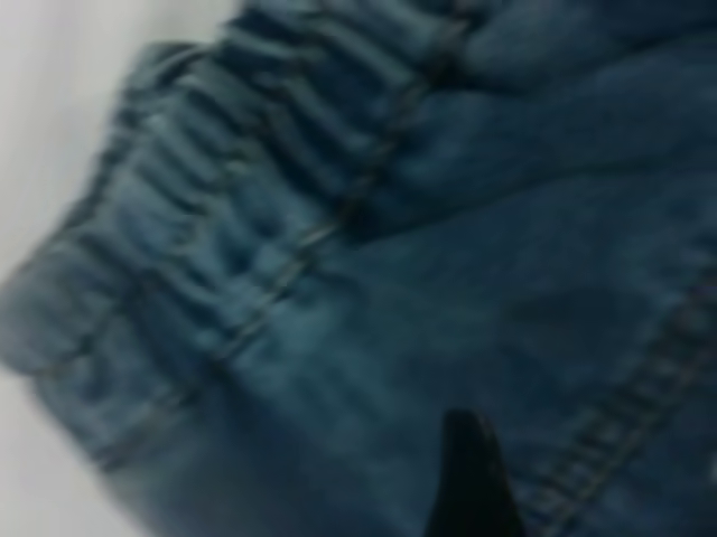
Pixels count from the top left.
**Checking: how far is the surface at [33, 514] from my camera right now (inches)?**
10.5in

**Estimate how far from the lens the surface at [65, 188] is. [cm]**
21.3cm

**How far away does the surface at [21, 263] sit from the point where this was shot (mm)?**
230mm

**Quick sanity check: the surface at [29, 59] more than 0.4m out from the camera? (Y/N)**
N

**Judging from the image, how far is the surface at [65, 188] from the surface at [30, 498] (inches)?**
5.1in

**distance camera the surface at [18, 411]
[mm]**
254mm

